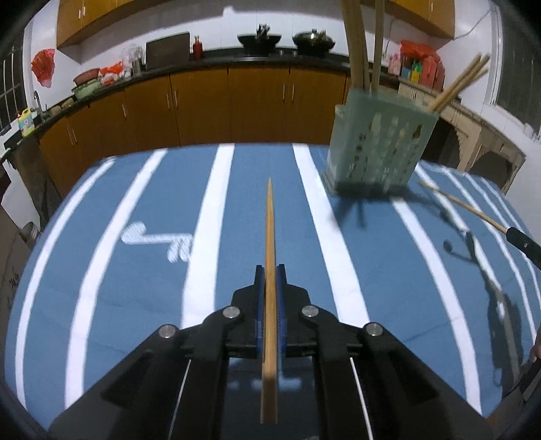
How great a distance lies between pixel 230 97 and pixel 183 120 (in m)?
0.367

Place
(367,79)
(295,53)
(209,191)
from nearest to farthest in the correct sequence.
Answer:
(367,79), (209,191), (295,53)

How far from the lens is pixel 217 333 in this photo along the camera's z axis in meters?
0.067

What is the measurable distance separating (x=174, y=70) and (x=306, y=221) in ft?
4.469

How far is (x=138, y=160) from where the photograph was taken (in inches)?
13.05

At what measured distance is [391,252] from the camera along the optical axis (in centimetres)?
20.8

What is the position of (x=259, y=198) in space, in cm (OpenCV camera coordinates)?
(-1.4, -2.7, 26.2)

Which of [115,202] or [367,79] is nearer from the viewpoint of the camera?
[367,79]

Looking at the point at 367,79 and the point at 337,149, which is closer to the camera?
the point at 367,79

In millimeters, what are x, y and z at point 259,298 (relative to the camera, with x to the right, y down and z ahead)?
(-5, 36, 91)

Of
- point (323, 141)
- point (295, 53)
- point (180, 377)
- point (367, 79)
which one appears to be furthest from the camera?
point (323, 141)

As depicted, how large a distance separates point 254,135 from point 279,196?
1.250 metres

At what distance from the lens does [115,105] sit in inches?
40.61

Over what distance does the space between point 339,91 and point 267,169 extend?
1.232 m

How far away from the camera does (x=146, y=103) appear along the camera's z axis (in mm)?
1084

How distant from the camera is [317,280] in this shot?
184 millimetres

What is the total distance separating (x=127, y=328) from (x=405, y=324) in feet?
0.843

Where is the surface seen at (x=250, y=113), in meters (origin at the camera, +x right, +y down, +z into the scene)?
(-0.132, -0.703, 1.252)

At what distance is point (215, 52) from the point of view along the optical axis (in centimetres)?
128.5

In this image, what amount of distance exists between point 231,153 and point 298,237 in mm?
202

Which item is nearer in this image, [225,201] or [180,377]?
[180,377]

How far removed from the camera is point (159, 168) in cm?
30.9

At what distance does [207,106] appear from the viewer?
3.882 ft
